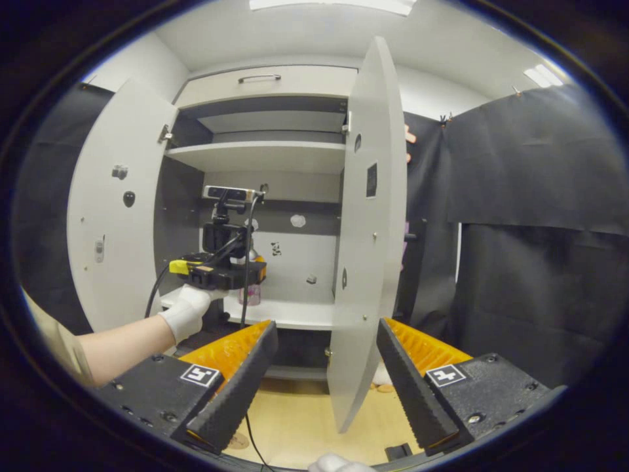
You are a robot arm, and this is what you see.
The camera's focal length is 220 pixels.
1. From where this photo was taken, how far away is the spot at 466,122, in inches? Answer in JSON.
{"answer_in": 29.7}
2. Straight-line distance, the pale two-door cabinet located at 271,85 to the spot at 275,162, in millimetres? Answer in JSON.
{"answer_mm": 267}
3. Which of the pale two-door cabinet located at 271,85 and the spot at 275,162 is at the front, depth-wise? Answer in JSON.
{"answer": "pale two-door cabinet located at 271,85"}
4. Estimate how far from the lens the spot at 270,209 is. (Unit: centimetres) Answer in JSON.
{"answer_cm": 72.2}
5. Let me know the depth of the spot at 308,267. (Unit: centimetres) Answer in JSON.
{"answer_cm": 73.6}
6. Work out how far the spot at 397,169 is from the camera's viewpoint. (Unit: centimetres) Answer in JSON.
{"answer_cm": 16.4}
